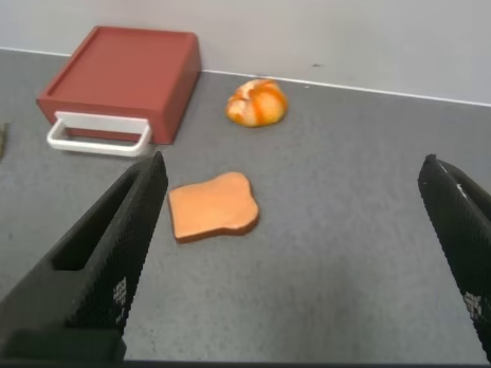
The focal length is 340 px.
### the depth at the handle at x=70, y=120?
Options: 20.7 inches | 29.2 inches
20.7 inches

